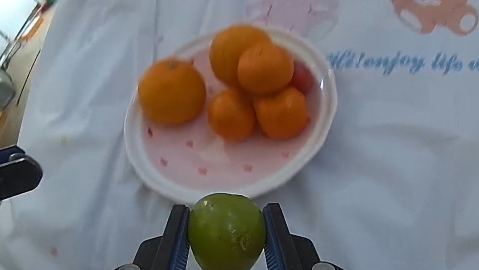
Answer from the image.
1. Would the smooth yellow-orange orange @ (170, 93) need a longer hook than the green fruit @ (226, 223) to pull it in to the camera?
yes
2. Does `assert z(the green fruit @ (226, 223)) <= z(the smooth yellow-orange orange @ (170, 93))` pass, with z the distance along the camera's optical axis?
yes
